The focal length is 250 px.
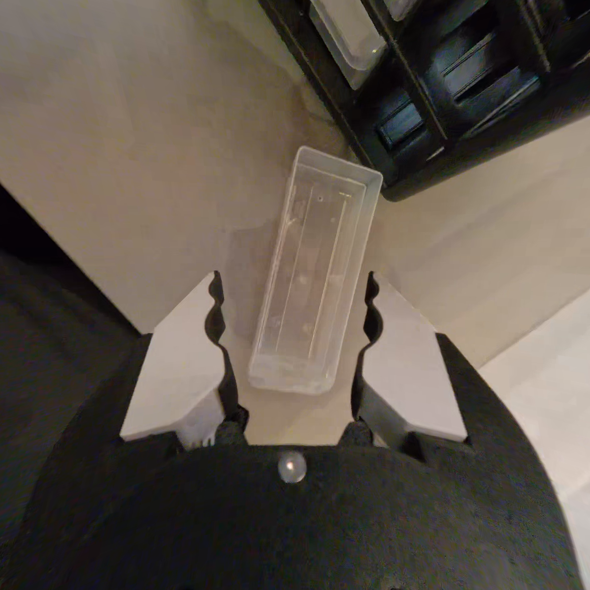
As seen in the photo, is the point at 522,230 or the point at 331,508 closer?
the point at 331,508

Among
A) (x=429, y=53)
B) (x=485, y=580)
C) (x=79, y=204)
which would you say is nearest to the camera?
(x=485, y=580)

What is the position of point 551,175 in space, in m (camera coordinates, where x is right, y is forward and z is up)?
(0.235, 0.227, 0.110)

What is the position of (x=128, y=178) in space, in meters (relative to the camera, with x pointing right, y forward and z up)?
(-0.110, 0.164, 0.077)

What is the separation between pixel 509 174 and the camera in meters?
0.219

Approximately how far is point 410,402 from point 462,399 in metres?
0.014

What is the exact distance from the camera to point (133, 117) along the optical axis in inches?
6.33

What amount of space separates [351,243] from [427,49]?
0.111 meters

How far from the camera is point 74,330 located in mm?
182

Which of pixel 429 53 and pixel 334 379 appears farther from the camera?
pixel 334 379

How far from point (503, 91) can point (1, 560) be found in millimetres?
459

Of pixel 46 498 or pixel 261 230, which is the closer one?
pixel 46 498

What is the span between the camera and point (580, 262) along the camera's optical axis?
0.243 metres

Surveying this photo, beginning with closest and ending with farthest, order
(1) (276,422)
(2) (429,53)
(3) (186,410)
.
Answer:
(3) (186,410)
(2) (429,53)
(1) (276,422)

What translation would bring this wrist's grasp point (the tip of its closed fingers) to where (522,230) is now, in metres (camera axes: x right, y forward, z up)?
(0.207, 0.074, 0.044)

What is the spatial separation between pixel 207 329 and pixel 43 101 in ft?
0.619

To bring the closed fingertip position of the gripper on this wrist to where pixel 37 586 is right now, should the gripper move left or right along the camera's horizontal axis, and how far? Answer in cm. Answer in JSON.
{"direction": "left", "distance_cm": 4.0}

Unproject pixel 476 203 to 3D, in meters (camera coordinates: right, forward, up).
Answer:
(0.157, 0.215, 0.080)

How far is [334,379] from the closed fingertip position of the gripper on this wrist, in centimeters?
10.3

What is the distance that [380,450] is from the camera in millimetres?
52

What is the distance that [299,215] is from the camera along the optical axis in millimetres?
188

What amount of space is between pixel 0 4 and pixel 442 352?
0.292 metres

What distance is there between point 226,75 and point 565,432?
36.0 cm

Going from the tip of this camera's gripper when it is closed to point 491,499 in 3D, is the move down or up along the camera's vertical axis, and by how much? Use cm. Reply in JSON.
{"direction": "down", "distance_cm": 5.5}

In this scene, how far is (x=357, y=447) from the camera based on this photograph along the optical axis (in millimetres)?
53

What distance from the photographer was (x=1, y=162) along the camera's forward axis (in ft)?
0.490

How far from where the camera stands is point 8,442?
173mm
